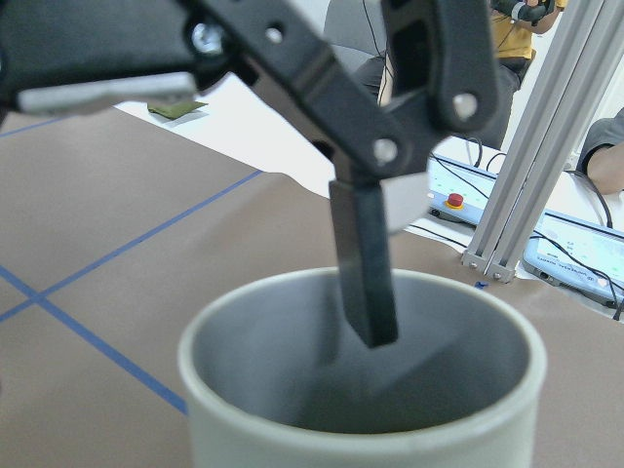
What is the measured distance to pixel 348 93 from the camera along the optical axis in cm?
10.2

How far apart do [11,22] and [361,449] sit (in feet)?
0.329

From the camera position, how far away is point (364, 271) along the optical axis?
0.409 feet

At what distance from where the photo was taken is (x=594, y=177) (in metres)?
1.060

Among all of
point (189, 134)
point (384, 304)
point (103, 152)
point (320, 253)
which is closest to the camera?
point (384, 304)

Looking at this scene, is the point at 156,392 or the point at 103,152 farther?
the point at 103,152

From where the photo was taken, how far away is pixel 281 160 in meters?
1.081

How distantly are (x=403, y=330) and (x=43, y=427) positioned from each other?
1.250ft

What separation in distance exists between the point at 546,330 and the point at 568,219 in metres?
0.453

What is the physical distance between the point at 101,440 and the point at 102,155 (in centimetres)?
55.4

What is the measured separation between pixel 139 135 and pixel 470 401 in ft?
2.856

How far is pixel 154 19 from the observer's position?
3.47 inches

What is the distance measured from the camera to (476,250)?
0.589 meters

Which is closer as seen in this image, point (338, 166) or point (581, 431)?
point (338, 166)

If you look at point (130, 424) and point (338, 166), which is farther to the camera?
point (130, 424)

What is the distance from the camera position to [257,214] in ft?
2.267

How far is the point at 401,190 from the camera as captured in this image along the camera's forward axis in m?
0.120

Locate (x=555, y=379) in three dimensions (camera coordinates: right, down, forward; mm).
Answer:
(258, 157, 480)

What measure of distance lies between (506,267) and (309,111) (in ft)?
1.826

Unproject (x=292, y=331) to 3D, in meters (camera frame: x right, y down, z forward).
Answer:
(-0.007, 0.034, 0.154)

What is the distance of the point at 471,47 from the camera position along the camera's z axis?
4.33 inches

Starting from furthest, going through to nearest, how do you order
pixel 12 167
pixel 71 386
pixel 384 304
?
pixel 12 167, pixel 71 386, pixel 384 304

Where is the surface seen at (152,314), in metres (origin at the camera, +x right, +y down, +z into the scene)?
(-0.181, 0.092, 0.507)
